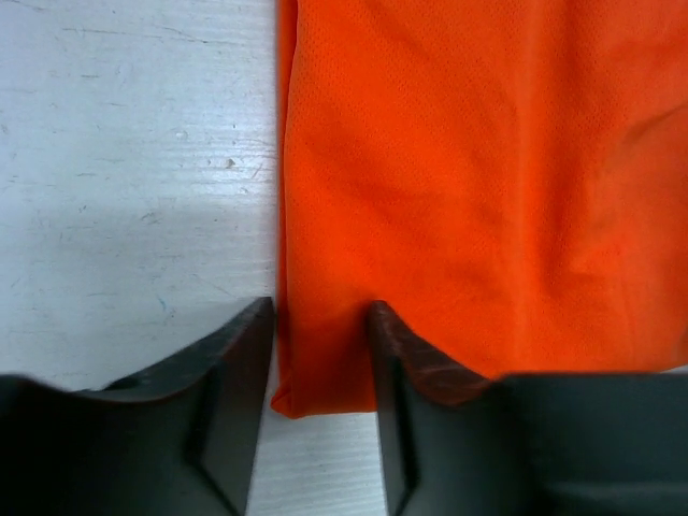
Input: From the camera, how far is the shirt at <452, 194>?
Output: 157 mm.
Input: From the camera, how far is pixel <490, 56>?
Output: 151 mm.
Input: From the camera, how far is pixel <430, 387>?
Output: 73 mm.
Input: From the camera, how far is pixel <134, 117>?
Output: 134 mm.
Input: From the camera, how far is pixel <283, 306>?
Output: 152 mm.
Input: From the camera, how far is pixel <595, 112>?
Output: 161 mm.
